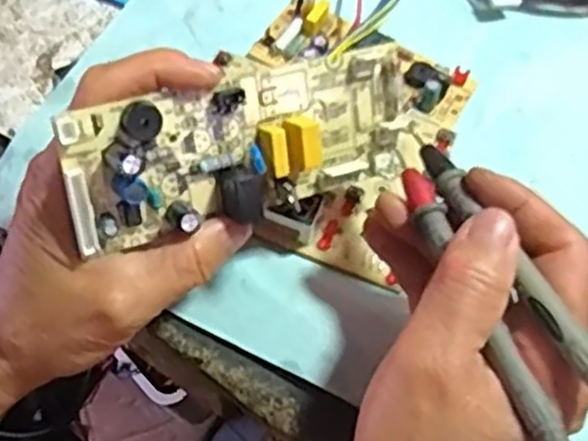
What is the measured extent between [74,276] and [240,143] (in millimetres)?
80

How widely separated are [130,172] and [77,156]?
2.2cm

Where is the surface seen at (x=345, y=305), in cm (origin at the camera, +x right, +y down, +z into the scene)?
(2.1, 3.6, 32.8)

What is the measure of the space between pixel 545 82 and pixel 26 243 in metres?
0.275

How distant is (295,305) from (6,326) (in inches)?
4.69

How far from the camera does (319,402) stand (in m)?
0.309

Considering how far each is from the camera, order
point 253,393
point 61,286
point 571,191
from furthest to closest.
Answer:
point 571,191 → point 253,393 → point 61,286

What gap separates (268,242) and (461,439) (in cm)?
13.5

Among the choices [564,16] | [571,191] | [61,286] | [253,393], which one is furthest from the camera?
[564,16]

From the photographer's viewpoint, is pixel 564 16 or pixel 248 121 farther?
pixel 564 16

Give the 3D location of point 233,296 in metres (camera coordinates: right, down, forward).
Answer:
(-0.027, 0.033, 0.328)

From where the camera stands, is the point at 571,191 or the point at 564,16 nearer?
the point at 571,191

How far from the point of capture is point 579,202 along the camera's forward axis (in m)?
0.361

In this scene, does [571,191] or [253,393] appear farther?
[571,191]

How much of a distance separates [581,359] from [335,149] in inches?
4.86

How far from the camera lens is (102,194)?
0.268 metres

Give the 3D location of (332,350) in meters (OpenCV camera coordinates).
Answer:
(0.015, 0.053, 0.317)

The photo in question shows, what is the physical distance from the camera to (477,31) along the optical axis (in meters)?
0.419

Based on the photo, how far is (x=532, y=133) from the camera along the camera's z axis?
0.382 meters

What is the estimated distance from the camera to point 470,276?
24.9 cm

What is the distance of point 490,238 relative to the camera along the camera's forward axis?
0.838 ft

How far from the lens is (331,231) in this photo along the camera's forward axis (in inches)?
13.51

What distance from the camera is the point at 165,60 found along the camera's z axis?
0.261 m
